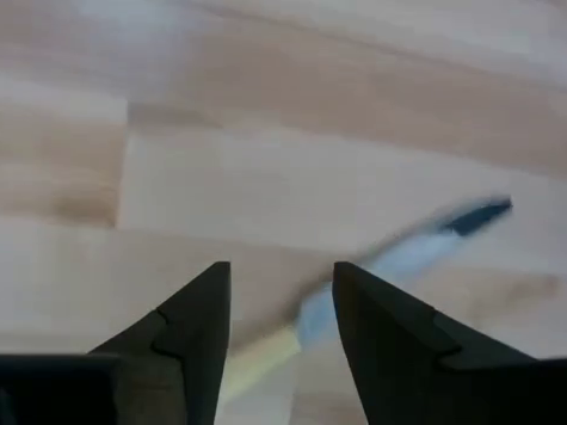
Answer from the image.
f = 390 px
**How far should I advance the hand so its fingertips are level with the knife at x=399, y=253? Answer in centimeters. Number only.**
4.9

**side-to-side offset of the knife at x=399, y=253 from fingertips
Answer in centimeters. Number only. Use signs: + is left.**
-5.2

